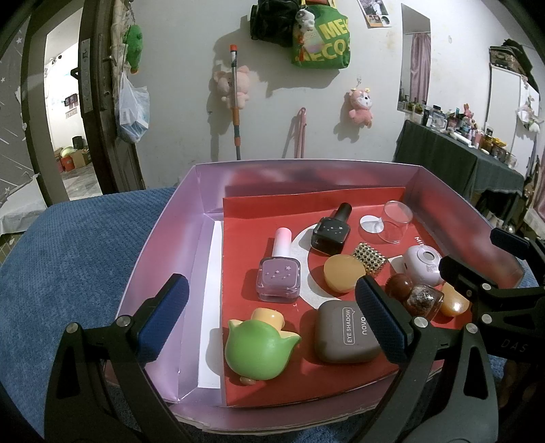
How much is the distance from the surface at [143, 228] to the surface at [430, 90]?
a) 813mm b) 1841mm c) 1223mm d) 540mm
b) 1841mm
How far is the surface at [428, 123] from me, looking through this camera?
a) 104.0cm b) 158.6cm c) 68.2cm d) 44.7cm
a) 104.0cm
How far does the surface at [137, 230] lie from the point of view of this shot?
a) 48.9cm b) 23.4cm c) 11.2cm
b) 23.4cm
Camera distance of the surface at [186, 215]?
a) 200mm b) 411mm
a) 200mm
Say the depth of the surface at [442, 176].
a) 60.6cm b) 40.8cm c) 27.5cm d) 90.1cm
d) 90.1cm
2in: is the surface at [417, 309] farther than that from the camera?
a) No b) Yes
b) Yes
